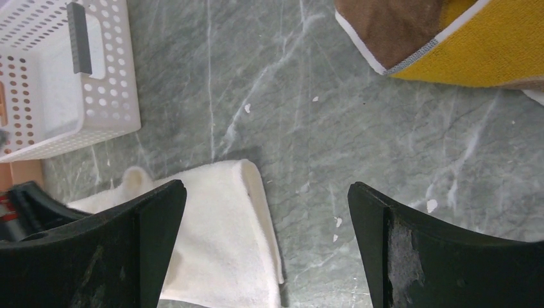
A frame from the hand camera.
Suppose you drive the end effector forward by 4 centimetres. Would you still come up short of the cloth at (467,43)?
yep
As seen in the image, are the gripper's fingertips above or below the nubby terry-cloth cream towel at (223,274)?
In the image, the gripper's fingertips are above the nubby terry-cloth cream towel at (223,274).
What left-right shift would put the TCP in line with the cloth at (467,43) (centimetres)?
From here, 12.8 centimetres right.
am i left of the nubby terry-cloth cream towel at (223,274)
nope
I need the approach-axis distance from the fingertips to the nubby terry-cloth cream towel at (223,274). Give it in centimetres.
Roughly 1.6 centimetres ahead of the tips.
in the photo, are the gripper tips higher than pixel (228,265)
Yep.
